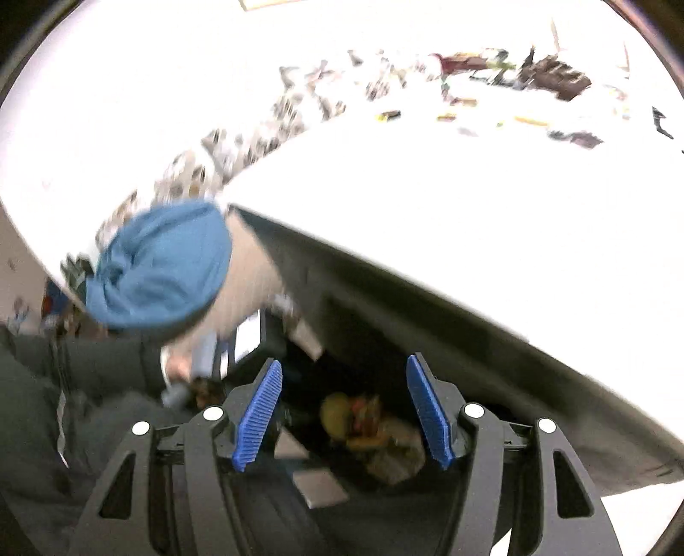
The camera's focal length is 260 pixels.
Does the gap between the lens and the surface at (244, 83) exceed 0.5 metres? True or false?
True
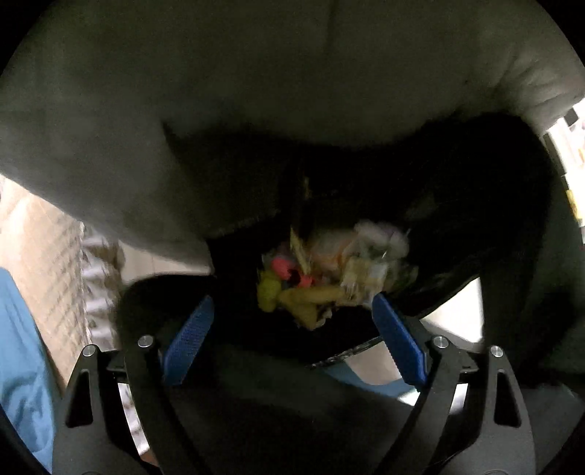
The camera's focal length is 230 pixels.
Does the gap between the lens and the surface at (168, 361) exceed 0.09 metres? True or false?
False
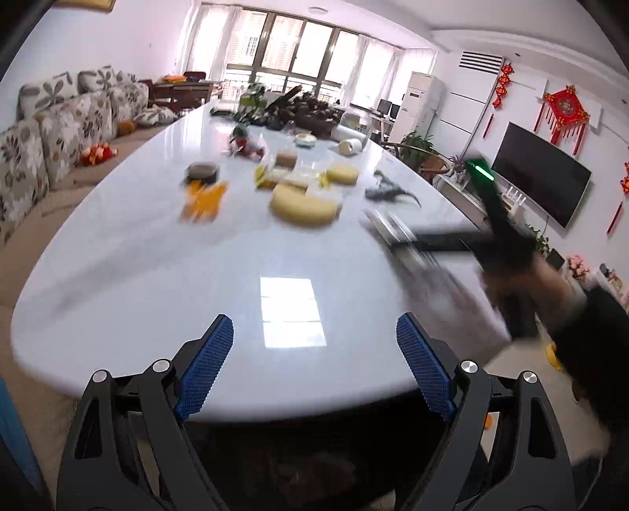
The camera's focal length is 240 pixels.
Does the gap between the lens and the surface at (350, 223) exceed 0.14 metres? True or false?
True
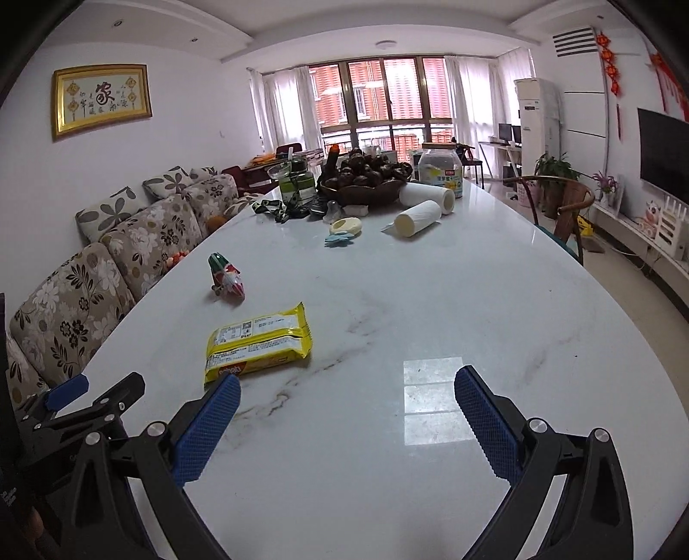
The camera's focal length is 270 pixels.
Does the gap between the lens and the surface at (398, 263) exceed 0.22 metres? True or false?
True
